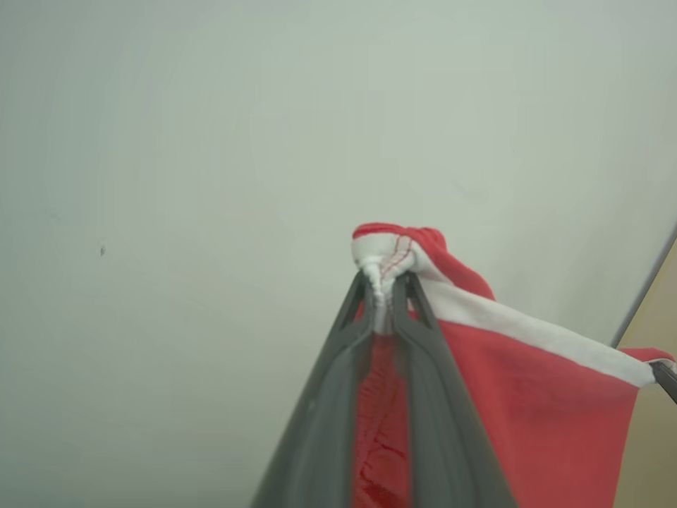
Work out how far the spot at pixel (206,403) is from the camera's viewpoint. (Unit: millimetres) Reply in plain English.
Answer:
Measured from the camera, the spot at pixel (206,403) is 484 mm away.
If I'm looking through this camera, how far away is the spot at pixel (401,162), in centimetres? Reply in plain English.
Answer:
The range from the camera to the spot at pixel (401,162) is 48.6 cm.
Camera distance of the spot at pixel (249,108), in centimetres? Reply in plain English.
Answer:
In camera coordinates, the spot at pixel (249,108) has a depth of 41.4 cm.
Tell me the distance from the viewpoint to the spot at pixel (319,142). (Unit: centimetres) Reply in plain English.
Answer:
The depth of the spot at pixel (319,142) is 45.7 cm.
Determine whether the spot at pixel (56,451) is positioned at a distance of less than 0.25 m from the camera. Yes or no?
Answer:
No
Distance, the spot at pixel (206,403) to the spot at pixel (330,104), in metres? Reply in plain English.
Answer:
Between the spot at pixel (206,403) and the spot at pixel (330,104), the distance is 0.436 m.
